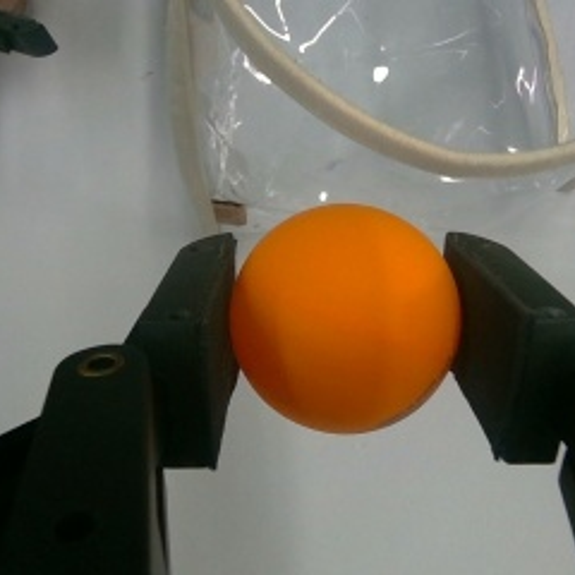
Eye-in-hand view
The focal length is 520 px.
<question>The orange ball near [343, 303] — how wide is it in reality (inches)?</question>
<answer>1.6 inches</answer>
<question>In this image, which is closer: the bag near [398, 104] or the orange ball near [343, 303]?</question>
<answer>The orange ball</answer>
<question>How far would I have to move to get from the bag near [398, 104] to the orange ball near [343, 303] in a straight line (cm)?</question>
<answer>28.7 centimetres</answer>
